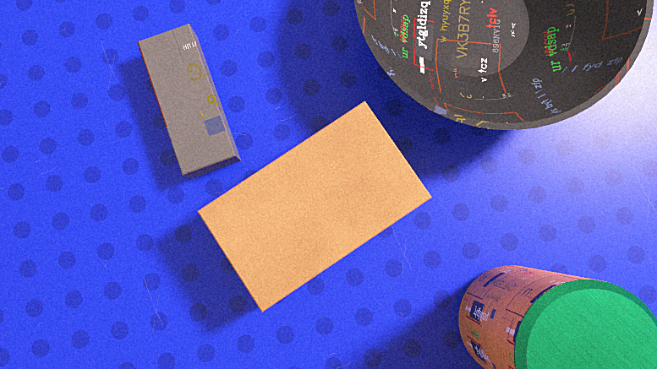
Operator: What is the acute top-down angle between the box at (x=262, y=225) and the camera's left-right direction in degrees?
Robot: 34 deg
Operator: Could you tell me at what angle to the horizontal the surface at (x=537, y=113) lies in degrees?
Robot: 62 deg
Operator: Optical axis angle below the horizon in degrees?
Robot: 85 deg
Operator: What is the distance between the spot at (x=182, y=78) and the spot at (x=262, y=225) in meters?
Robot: 0.117 m
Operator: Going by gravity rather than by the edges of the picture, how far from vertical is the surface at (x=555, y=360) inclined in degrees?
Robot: 90 deg
